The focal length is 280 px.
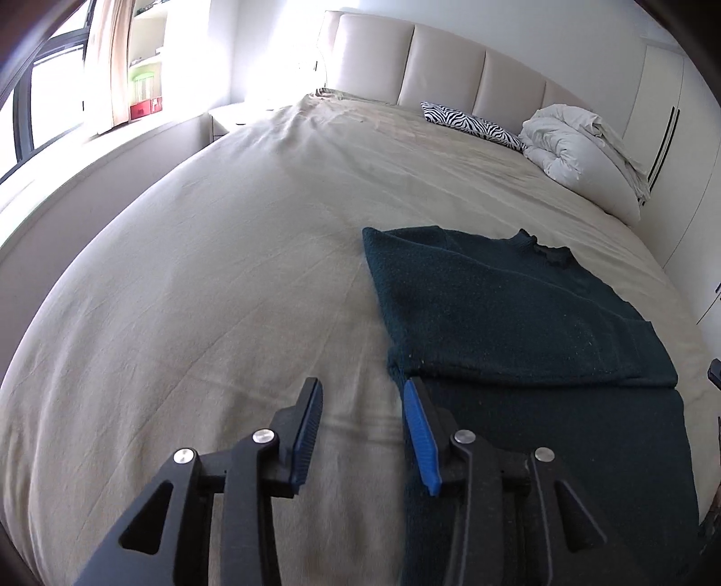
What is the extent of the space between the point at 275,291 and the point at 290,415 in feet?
0.362

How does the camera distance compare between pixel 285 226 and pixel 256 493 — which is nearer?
pixel 256 493

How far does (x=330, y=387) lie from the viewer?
0.138 m

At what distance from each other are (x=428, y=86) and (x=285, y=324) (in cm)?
152.7

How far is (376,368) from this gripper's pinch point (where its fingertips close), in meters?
0.023

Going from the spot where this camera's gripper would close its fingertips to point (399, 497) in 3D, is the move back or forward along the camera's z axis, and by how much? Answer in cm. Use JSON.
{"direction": "back", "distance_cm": 2.5}

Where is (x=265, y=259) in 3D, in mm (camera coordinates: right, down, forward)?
(-71, -38, 196)

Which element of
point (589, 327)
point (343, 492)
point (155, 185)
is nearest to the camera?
point (343, 492)

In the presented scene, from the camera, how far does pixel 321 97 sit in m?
1.047

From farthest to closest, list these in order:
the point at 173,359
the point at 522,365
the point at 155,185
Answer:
the point at 155,185, the point at 522,365, the point at 173,359

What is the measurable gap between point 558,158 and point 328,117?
898 mm

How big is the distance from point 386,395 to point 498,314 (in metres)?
0.115

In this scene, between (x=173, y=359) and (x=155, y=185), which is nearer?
(x=173, y=359)

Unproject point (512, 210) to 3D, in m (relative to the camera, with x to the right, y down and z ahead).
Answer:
(0.251, -0.165, 0.384)

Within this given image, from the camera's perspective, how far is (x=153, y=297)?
0.152 m

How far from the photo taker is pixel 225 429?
11.1 centimetres

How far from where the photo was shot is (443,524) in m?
0.094

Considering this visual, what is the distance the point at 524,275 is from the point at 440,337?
0.495 feet

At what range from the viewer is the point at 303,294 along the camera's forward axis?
18.0cm

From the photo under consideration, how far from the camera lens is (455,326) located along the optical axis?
0.579 ft

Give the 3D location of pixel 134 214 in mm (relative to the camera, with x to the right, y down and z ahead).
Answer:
(-248, -106, 212)

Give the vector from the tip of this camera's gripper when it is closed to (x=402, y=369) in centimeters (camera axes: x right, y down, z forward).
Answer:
(2.3, -0.3, 1.5)

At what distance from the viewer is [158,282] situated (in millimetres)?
161

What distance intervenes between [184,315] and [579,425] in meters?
0.288

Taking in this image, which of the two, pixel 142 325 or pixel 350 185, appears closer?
pixel 142 325

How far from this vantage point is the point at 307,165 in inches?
13.13

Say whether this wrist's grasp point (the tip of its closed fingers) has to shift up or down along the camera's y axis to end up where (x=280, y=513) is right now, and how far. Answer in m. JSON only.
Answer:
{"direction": "down", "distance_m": 0.052}
